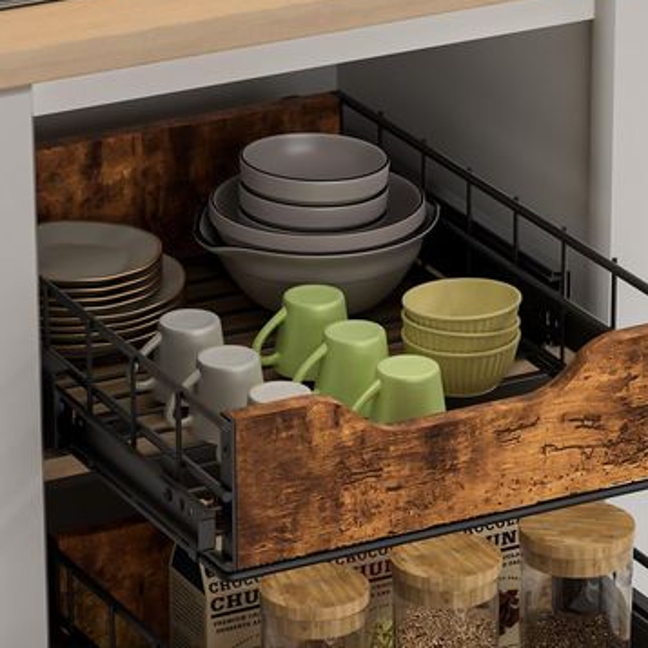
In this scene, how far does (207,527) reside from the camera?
3825 millimetres

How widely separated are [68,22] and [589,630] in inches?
28.0

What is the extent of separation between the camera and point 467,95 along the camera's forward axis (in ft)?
15.8

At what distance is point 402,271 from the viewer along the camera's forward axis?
15.2 ft

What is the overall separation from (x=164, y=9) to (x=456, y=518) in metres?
0.51

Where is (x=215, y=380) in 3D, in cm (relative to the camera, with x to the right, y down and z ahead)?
(-9, 5, 410)

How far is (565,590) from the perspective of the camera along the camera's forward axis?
4232 millimetres

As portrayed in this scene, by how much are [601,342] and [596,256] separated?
35cm

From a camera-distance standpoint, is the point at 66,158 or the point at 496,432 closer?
the point at 496,432

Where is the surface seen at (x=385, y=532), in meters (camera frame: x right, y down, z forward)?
(0.05, 0.17, 3.96)

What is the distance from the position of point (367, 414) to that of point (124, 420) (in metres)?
0.23

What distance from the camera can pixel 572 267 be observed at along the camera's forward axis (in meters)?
4.63

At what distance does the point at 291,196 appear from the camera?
458 centimetres

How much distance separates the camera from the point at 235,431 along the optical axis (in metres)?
3.77

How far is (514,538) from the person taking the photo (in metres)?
4.55

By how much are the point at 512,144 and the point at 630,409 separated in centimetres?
69

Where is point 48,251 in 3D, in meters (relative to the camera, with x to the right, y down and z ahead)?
(-0.27, -0.07, 4.64)

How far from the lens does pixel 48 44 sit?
4.00m

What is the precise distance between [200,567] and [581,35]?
2.10 ft

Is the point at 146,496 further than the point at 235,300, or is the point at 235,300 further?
the point at 235,300

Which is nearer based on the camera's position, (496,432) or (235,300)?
(496,432)
